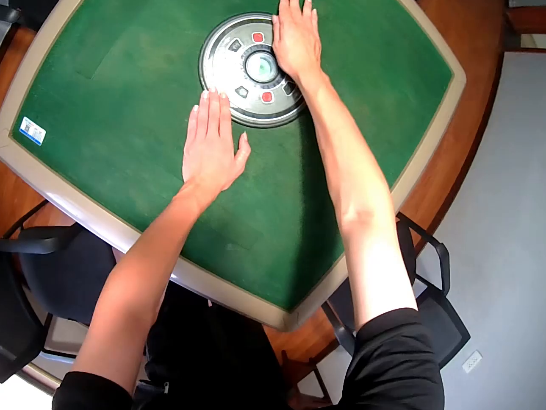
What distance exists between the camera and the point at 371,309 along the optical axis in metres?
0.240

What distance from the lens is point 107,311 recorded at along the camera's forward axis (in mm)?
224

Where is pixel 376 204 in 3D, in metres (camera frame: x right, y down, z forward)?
(0.132, -0.001, 0.311)

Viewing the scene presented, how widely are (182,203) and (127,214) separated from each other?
0.158 m

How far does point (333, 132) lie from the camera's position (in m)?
0.357

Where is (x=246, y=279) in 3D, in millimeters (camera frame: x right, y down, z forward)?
(-55, 165, 559)

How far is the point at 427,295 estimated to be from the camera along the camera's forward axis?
1068 mm

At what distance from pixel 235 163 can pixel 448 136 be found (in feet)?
5.233

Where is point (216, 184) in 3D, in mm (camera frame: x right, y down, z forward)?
(-98, -35, 446)

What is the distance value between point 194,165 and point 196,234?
147 mm

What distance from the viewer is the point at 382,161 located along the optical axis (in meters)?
0.555

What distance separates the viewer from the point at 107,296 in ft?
0.786

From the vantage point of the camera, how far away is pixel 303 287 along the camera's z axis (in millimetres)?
611

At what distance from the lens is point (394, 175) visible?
57.0 cm

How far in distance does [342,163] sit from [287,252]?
10.81 inches

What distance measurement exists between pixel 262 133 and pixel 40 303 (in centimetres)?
118.2

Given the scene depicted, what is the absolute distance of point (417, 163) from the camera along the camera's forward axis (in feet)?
1.883
